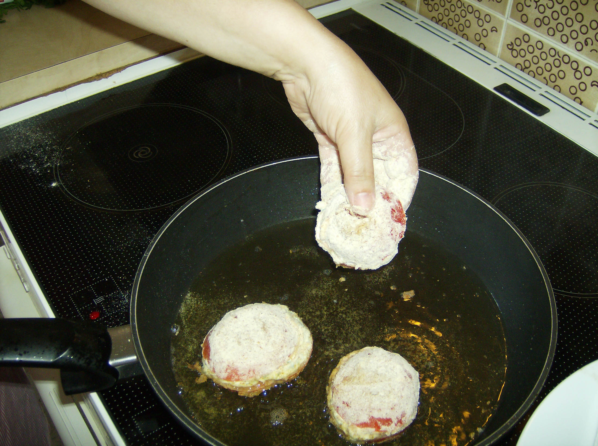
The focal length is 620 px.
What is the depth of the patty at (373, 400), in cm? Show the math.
Edges: (372, 346), (372, 440)
Physical size ~ 6.4 cm
Size in pixels = 440 - 346 = 94 px
Depth = focal length * physical size / size in pixels = 620 * 6.4 / 94 = 42.2 cm
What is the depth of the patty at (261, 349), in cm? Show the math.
Edges: (202, 349), (312, 349)
Physical size ~ 8.1 cm
Size in pixels = 312 - 202 = 110 px
Depth = focal length * physical size / size in pixels = 620 * 8.1 / 110 = 45.7 cm
